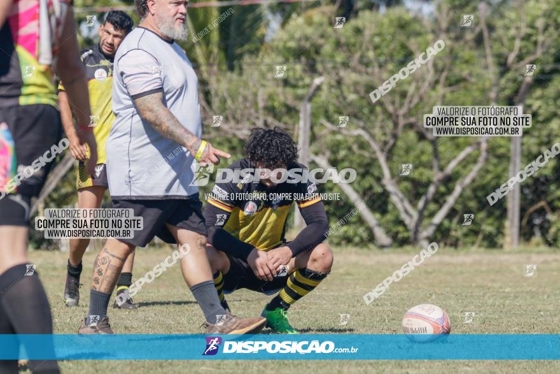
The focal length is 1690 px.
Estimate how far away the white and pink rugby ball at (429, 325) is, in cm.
1085.9
